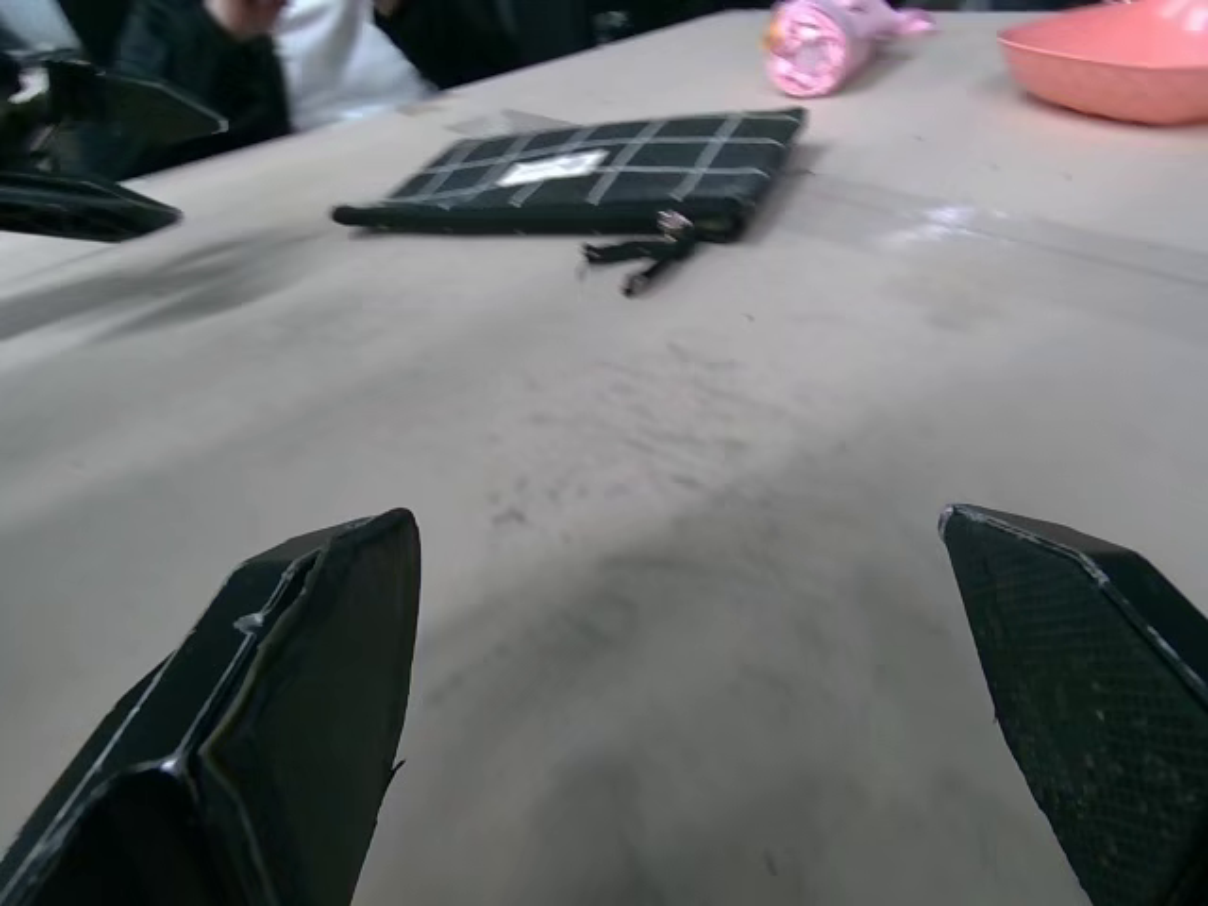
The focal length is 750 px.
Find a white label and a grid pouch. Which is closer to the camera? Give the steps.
White label: pixel (572, 165), depth ≈ 37.1 cm
Grid pouch: pixel (682, 184), depth ≈ 32.2 cm
Comparison: 32.2 < 37.1
Answer: grid pouch
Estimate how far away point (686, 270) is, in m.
0.287
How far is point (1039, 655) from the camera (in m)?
0.079
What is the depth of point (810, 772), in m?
0.121
